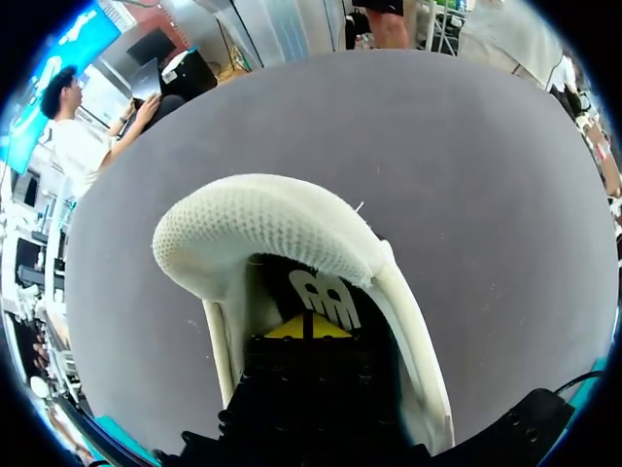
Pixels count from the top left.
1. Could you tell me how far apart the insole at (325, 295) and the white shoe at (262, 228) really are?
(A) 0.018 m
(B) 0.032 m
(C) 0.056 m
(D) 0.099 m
(C)
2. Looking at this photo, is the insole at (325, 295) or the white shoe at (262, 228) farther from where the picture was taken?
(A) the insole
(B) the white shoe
(A)
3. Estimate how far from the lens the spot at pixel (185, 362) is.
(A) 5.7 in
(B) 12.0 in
(A)
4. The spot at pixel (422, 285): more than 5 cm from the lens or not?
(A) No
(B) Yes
(B)
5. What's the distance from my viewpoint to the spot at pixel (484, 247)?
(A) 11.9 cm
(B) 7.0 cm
(A)
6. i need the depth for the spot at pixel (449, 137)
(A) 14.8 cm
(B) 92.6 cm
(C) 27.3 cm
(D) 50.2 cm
(A)
